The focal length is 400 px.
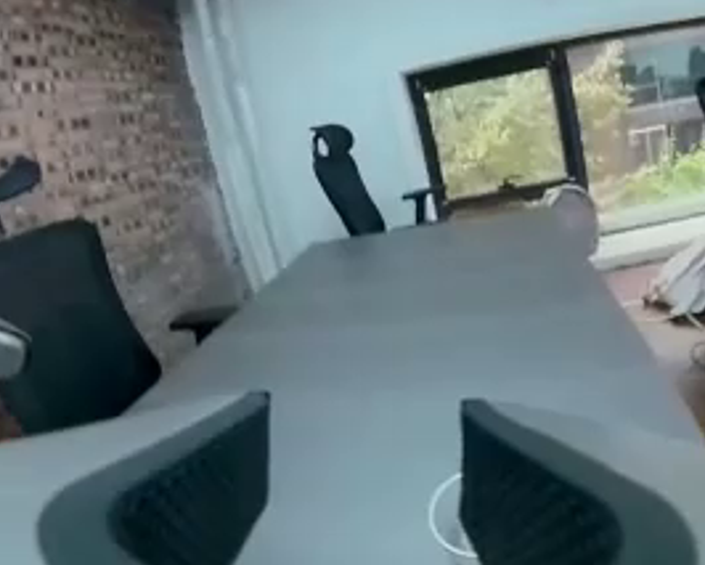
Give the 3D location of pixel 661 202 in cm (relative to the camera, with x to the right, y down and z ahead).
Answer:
(191.1, -41.8, 205.8)

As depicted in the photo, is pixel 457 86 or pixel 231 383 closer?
pixel 231 383

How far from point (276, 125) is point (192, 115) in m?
0.59

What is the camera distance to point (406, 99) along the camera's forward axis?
1.97 meters

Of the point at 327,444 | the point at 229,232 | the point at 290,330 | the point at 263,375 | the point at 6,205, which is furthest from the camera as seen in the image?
the point at 229,232

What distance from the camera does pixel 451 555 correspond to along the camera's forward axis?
0.25m

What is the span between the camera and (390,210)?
225.2 centimetres

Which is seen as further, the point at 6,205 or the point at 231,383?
the point at 6,205

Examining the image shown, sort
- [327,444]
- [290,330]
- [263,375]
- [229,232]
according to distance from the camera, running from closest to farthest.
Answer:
1. [327,444]
2. [263,375]
3. [290,330]
4. [229,232]

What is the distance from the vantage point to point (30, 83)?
4.183 feet

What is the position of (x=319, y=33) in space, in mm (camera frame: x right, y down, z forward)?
(-196, -1354, 1915)

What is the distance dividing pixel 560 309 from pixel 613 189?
2.04 m

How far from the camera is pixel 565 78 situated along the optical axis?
185.6 centimetres

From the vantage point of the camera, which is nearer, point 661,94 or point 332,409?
point 332,409

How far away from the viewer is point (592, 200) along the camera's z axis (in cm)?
198.8

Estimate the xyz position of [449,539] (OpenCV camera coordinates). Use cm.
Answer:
(6.5, 18.4, 26.6)

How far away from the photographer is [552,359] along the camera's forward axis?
0.50 metres

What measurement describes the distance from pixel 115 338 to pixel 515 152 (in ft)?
7.09

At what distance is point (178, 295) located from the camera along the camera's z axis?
83.48 inches

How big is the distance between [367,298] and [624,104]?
2.10 metres

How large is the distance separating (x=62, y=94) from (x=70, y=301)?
1.12 metres

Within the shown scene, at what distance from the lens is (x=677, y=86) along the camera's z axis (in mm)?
1724

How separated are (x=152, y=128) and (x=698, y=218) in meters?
3.29
